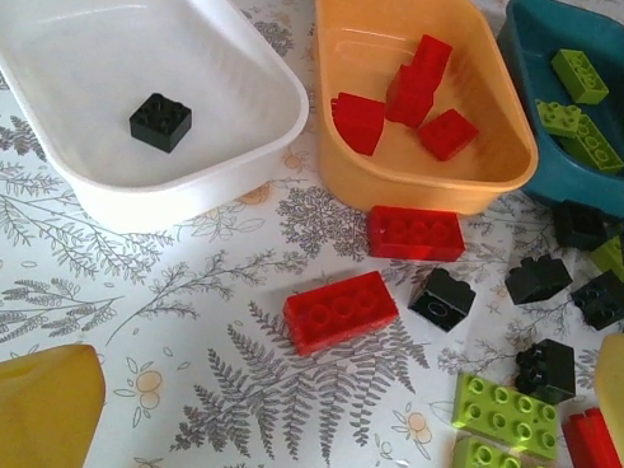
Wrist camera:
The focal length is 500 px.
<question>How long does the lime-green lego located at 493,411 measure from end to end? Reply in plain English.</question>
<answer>It's about 6.4 cm long.</answer>
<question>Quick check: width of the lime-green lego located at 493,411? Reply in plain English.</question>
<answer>Close to 3.2 cm.</answer>
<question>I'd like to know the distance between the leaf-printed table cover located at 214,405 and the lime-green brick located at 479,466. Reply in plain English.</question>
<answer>They're about 14.9 cm apart.</answer>
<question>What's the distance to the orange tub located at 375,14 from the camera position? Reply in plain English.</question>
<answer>It's roughly 48.8 cm from the lens.</answer>
